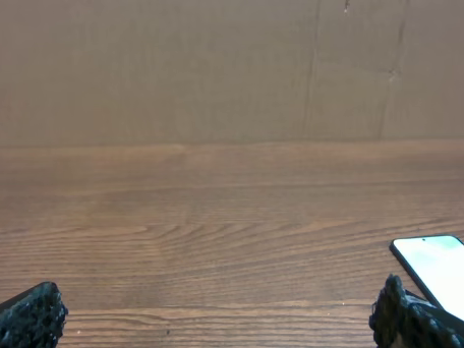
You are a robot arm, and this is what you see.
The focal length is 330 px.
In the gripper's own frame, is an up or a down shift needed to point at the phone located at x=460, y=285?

Shift down.

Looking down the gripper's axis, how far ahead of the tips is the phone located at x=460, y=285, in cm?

That'd be 16.2 cm.

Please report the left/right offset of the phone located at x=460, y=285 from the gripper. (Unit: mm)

Something like 220 mm right.

